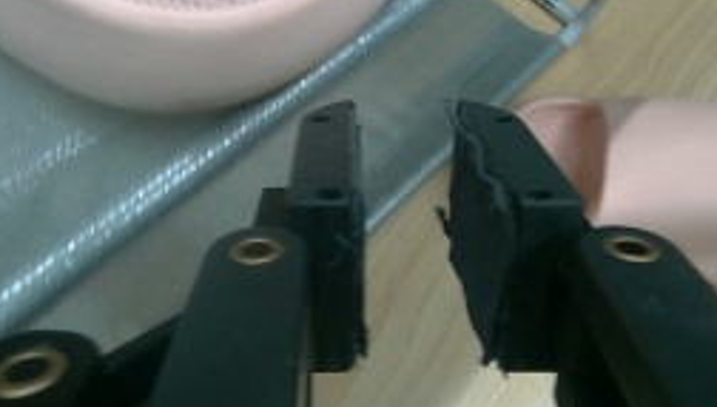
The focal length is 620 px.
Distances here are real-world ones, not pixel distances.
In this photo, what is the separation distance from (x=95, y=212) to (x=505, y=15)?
357mm

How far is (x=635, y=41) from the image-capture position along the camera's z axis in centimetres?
42.4

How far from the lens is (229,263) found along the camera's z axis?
0.246 feet

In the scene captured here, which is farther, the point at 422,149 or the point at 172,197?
the point at 422,149

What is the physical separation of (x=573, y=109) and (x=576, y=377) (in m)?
0.290

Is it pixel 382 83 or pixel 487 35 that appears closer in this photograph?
pixel 382 83

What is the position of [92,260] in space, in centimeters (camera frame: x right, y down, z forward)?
(-4.7, 1.0, 11.0)

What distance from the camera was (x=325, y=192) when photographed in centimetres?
8.8

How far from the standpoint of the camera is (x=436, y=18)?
402 mm

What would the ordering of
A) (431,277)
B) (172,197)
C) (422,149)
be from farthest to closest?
(422,149) > (431,277) > (172,197)

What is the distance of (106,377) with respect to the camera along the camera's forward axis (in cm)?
6.6

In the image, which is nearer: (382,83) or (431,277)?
(431,277)

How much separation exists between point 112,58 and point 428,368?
0.755 ft

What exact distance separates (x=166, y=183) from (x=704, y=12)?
46.4 cm

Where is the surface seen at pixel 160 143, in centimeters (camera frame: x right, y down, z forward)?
(-3.9, -1.2, 12.3)

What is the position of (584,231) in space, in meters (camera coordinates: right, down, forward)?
(0.030, 0.004, 0.082)

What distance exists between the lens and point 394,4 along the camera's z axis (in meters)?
0.141

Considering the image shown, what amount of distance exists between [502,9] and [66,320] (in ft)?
1.061

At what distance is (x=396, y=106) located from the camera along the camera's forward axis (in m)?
0.366

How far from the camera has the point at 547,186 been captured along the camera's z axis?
8.7 centimetres

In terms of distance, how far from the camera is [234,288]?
70 mm

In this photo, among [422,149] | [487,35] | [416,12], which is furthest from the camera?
[487,35]
